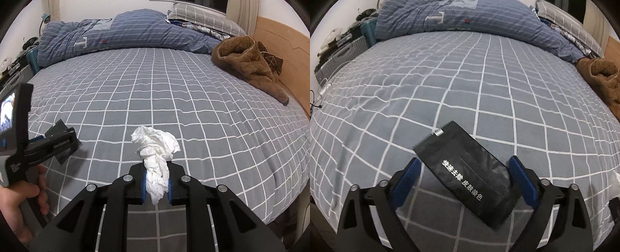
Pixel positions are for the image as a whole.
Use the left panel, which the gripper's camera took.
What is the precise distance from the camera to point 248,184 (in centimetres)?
13.9

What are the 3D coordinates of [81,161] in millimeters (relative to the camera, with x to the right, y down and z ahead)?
(-124, 56, 159)

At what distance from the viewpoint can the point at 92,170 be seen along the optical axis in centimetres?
15.0

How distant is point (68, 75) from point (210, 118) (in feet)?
1.94

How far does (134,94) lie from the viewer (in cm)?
27.9

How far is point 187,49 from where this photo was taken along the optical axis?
0.65 m

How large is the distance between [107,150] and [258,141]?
30.8cm

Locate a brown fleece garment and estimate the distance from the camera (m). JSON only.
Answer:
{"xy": [250, 64], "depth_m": 0.365}

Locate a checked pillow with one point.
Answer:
(201,15)

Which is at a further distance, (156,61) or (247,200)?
(156,61)

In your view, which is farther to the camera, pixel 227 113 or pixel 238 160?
pixel 227 113

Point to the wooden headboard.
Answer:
[280,48]

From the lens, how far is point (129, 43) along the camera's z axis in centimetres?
62.5

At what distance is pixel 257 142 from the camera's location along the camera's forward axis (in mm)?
196

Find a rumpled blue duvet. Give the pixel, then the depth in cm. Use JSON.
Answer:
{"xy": [120, 32], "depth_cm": 55.6}

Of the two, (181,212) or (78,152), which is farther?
(78,152)

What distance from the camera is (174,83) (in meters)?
0.33

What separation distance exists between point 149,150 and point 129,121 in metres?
0.14

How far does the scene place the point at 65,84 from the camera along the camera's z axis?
13.23 inches

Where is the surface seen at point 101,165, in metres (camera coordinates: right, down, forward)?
(-0.084, 0.058, 0.157)

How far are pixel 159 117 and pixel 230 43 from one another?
1.792 ft

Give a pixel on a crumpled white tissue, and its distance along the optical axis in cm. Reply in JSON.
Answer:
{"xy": [157, 149], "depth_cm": 9.3}
